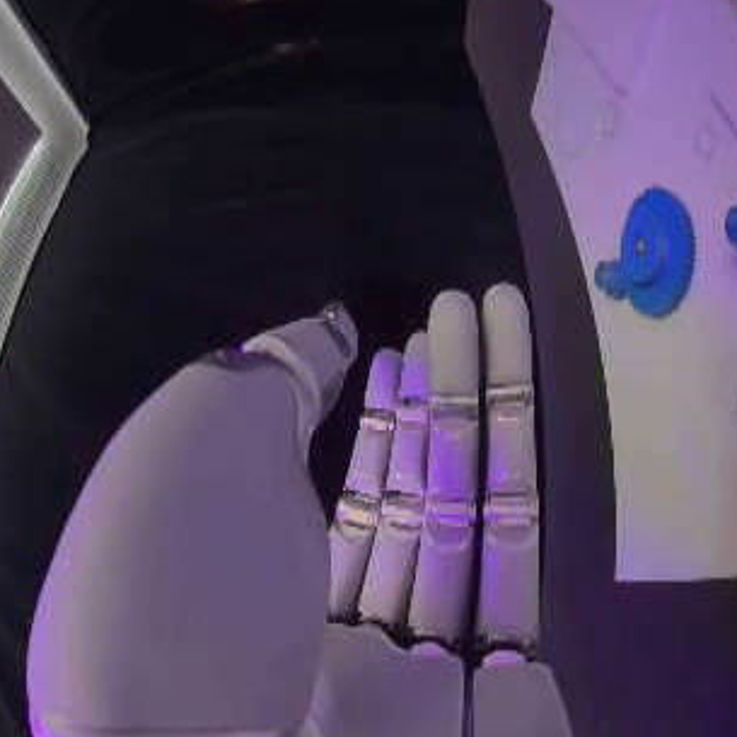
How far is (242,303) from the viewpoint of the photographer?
731 millimetres

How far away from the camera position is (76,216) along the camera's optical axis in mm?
971

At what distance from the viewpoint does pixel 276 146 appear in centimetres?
89.3

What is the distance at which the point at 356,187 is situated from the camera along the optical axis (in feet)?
2.627

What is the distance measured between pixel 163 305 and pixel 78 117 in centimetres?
129.9

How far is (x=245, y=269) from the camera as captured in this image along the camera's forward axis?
0.761 meters

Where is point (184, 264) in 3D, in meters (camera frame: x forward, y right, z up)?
(0.794, -0.488, 0.246)

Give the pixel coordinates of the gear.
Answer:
(651, 250)

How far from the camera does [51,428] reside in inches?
27.10

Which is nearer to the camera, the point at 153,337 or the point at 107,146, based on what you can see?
the point at 153,337

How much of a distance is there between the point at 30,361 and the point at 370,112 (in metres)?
1.370

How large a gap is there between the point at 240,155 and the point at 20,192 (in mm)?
1162

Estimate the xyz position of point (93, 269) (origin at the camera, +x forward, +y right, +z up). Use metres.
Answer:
(0.852, -0.919, 0.320)

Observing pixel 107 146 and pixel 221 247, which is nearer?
pixel 221 247

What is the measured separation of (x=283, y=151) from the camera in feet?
2.891

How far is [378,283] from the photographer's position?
695 millimetres

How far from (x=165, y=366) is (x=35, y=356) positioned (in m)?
0.706
